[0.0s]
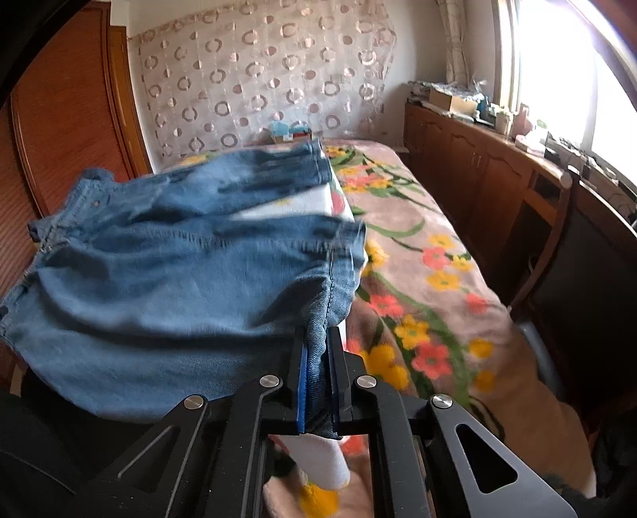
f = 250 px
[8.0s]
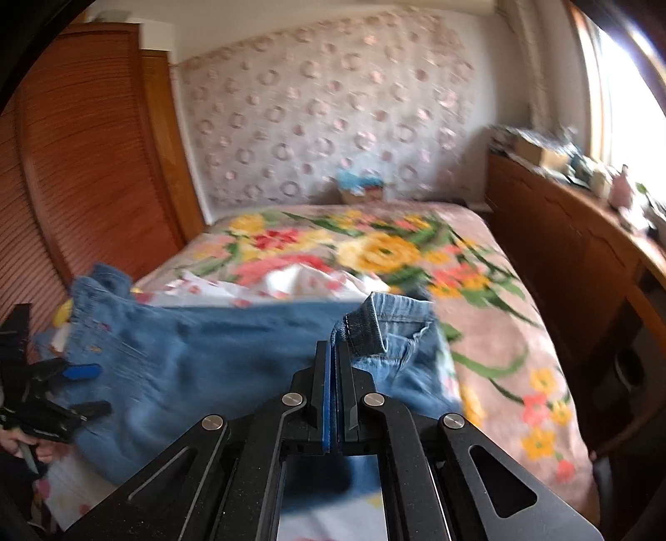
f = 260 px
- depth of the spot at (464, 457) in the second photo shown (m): 0.054
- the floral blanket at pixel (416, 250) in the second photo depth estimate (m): 0.880
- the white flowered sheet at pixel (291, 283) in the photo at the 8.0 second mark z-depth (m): 0.724
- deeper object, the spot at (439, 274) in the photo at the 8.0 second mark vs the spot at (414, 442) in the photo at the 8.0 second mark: spot at (439, 274) in the photo at the 8.0 second mark
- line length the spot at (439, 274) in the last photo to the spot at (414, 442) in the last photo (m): 0.764
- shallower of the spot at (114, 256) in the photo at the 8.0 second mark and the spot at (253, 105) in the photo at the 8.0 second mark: spot at (114, 256) in the photo at the 8.0 second mark
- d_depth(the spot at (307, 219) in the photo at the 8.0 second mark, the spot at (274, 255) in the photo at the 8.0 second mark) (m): 0.229
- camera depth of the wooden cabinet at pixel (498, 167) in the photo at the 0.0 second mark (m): 0.812
